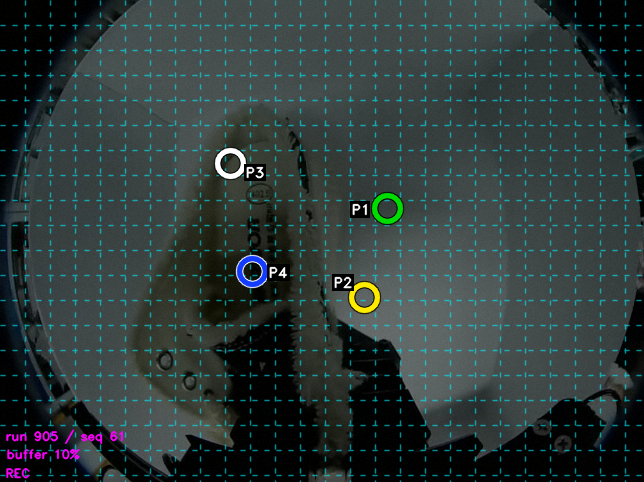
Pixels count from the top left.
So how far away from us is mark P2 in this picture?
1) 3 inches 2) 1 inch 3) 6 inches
3
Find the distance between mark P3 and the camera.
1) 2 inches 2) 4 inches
2
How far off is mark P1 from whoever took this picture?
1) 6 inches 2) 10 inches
1
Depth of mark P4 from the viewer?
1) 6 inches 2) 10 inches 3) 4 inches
3
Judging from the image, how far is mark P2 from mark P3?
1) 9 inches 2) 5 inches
2
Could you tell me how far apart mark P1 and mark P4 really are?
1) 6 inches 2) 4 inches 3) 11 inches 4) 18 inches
2
